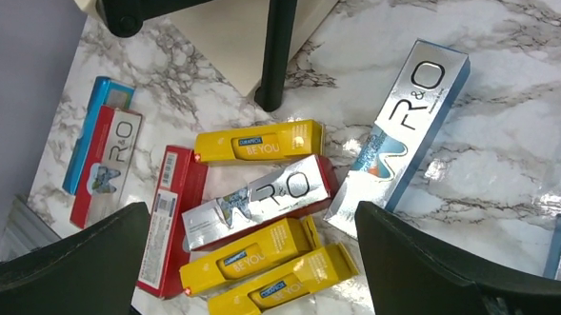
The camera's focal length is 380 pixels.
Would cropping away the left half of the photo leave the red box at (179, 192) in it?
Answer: no
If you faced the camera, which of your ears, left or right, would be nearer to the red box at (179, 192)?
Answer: right
